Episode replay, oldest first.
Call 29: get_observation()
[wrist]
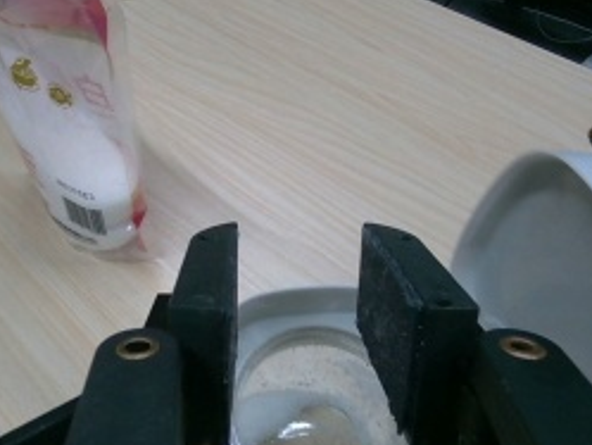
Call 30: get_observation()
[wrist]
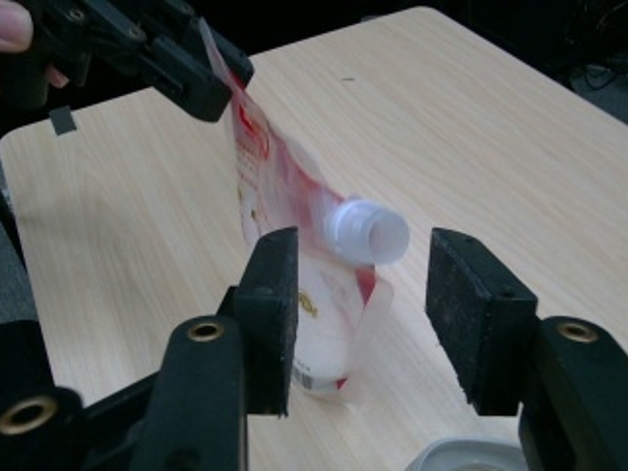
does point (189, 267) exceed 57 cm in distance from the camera No
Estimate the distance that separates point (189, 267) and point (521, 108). Approximately 40.1 cm.
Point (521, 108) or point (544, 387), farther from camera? Point (521, 108) is the more distant one.
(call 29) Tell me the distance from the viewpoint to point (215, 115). It's roughly 40.2 cm from the lens.
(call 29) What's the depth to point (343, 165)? Depth: 37.9 cm.
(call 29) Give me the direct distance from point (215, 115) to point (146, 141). 5.9 cm or so.
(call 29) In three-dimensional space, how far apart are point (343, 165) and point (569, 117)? It comes to 19.8 cm.
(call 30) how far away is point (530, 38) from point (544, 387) Estimated: 167.0 cm.
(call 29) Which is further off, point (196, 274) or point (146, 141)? That's point (146, 141).
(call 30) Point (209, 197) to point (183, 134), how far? Estimated: 9.9 cm.
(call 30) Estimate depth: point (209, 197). Its depth is about 40.2 cm.
